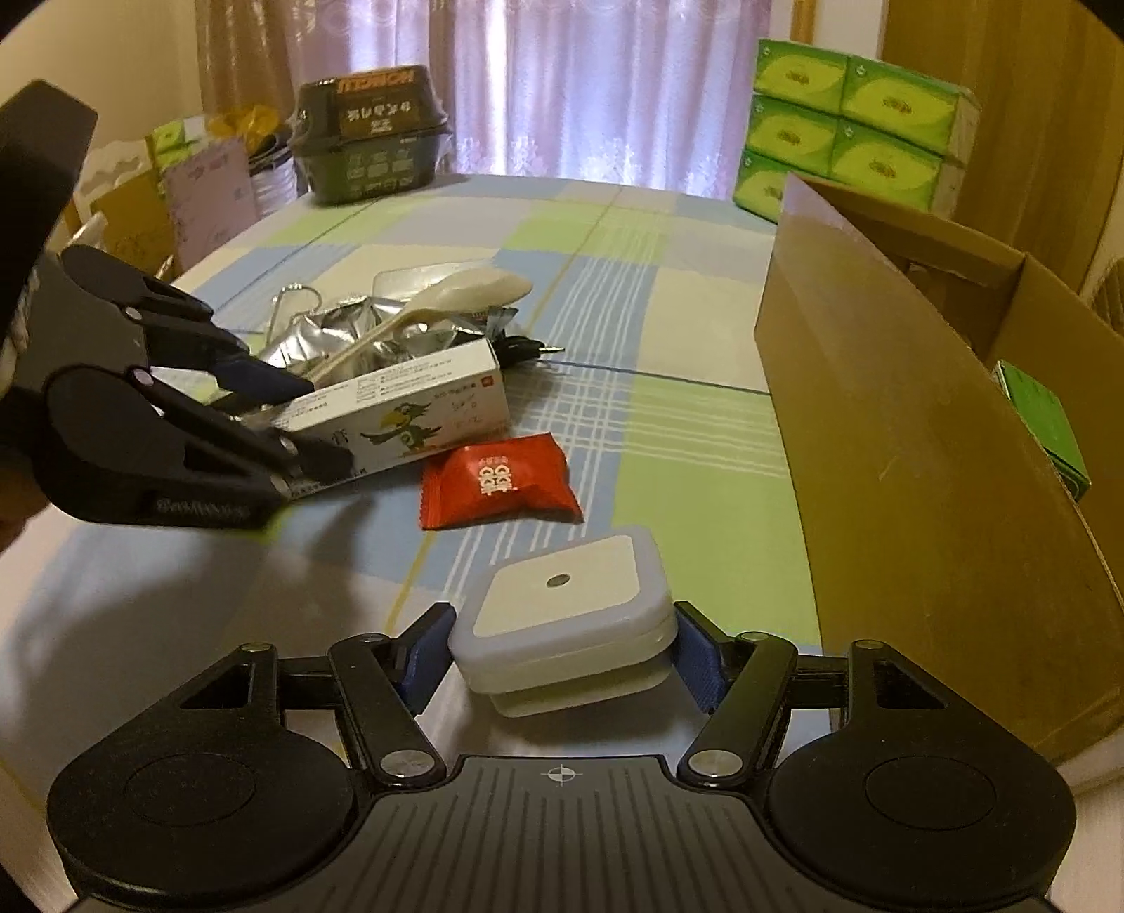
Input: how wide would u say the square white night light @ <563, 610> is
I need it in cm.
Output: That'd be about 4.9 cm.
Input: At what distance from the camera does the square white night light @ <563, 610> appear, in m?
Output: About 0.117 m from the camera.
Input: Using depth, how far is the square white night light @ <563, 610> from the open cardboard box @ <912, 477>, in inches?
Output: 4.4 in
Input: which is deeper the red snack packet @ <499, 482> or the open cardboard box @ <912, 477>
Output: That would be the red snack packet.
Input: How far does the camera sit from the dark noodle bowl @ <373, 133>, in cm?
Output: It's about 49.5 cm away.
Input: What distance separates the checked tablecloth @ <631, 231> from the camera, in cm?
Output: Its depth is about 49.3 cm.
